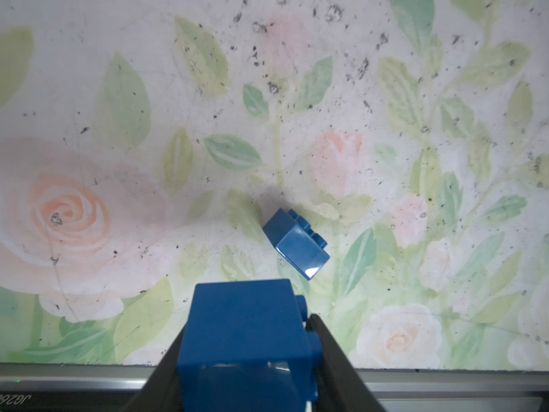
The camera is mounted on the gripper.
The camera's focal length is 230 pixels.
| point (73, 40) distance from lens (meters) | 0.112 |
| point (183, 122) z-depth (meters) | 0.135 |
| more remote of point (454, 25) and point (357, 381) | point (454, 25) |
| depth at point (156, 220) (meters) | 0.143 |
